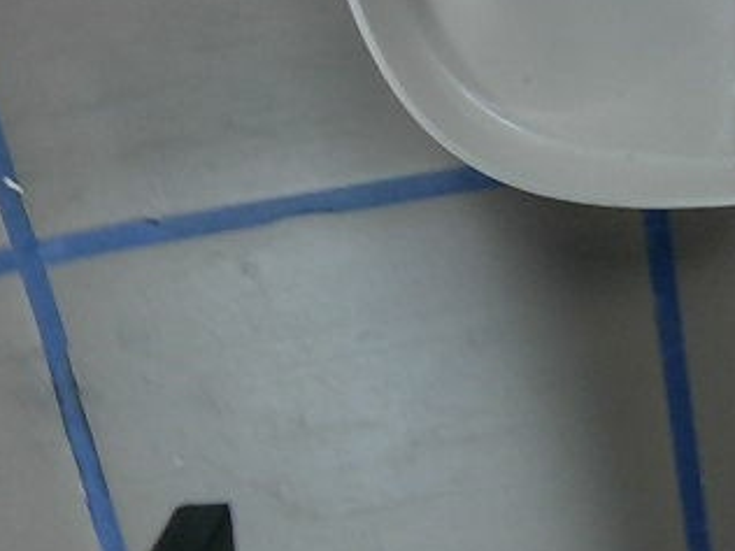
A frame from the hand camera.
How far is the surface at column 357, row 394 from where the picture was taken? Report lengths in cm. 42.7 centimeters.
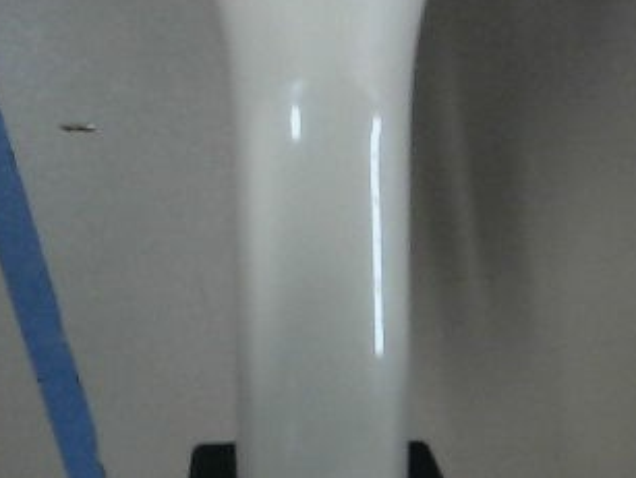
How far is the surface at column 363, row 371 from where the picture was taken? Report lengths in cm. 12.0 centimeters.
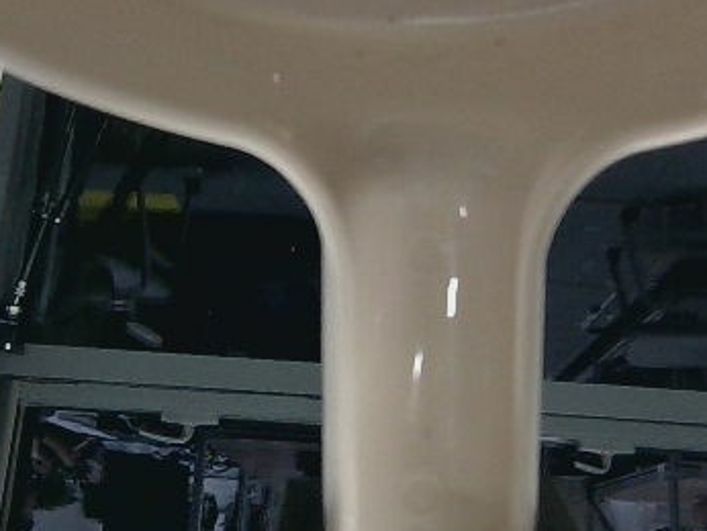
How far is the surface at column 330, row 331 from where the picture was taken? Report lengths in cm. 13.7 centimeters.
